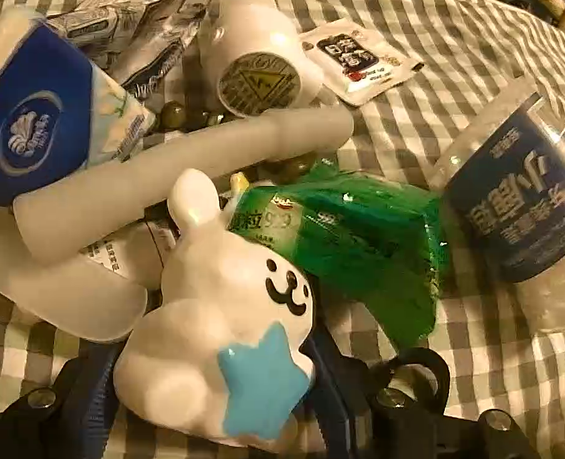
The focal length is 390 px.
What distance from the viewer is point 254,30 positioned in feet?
0.458

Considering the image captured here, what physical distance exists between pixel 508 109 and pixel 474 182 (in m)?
0.030

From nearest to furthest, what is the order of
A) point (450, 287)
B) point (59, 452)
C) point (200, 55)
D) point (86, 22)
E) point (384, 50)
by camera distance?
point (59, 452)
point (86, 22)
point (450, 287)
point (200, 55)
point (384, 50)

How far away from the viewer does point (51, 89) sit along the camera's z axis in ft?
0.261

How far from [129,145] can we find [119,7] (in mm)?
51

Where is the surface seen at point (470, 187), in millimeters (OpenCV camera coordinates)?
(71, -15, 132)

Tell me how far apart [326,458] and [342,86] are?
161 millimetres

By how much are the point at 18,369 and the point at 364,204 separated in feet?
0.390

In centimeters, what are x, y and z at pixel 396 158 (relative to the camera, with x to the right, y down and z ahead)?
(5.2, -3.1, 16.6)

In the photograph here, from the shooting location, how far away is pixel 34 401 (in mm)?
66

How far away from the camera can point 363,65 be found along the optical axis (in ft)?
0.630

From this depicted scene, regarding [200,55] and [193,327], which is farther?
[200,55]

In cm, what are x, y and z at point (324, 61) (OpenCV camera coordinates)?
(2.4, -8.7, 18.8)

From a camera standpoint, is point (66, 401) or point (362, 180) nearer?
point (66, 401)

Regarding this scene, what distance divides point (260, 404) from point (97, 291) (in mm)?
60

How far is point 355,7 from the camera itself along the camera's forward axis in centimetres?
22.9

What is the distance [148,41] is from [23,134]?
111 millimetres

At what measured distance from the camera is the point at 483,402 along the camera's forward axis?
117 mm

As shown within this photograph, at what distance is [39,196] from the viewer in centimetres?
9.2

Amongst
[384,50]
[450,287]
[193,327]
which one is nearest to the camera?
[193,327]

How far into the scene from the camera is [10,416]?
59 mm

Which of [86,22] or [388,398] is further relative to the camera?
[86,22]

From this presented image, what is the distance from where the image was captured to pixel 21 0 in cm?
17.6
